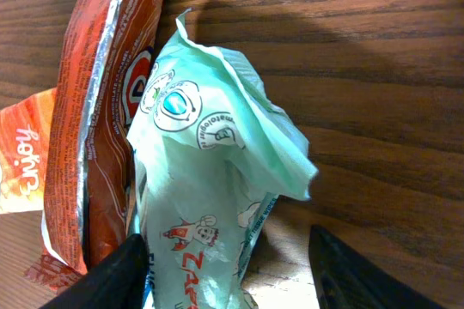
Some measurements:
Operator: pointing at the mint-green packet at x=219, y=144: required horizontal and vertical move
Robot: Right: 0.0 centimetres / up: 4.2 centimetres.
